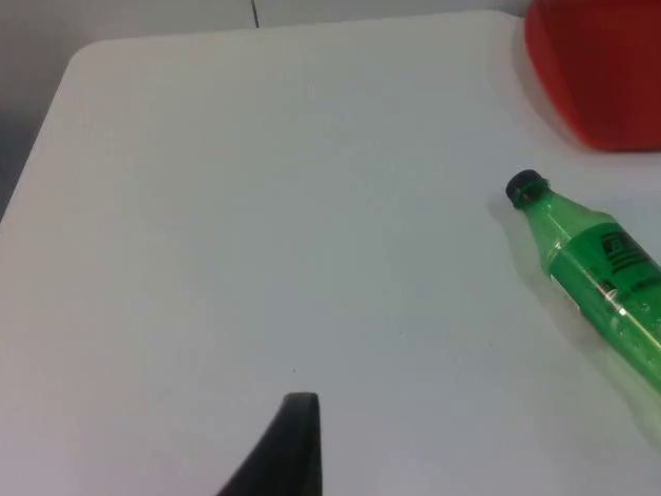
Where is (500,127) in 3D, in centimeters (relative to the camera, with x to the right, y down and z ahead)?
(16.0, -11.3, 61.0)

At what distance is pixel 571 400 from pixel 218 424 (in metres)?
0.235

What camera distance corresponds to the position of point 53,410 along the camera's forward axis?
0.451 metres

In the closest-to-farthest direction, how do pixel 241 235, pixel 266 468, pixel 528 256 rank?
pixel 266 468
pixel 528 256
pixel 241 235

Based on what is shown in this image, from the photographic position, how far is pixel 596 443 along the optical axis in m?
0.405

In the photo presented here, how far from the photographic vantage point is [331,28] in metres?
0.746

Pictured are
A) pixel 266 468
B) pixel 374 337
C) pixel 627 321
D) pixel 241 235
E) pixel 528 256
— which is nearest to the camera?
pixel 266 468

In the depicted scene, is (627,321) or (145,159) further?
(145,159)

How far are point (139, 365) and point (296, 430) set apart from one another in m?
0.397

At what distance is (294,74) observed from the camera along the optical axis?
0.695 m

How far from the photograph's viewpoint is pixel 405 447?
0.414 metres

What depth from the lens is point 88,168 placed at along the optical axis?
619 mm

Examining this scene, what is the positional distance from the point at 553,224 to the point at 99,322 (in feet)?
1.145

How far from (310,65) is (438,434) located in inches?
17.17

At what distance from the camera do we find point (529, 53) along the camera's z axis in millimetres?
641

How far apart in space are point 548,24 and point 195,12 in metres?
0.378

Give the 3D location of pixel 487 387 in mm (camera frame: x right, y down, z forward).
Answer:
(106, 95, 437)

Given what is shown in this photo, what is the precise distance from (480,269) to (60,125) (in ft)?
1.469

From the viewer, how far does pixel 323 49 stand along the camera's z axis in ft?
2.359

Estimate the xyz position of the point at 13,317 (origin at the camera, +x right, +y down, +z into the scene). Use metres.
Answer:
(-0.246, 0.054, 0.507)

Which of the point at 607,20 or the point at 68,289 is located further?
the point at 607,20

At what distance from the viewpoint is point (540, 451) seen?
40.5 centimetres

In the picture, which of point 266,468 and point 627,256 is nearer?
point 266,468
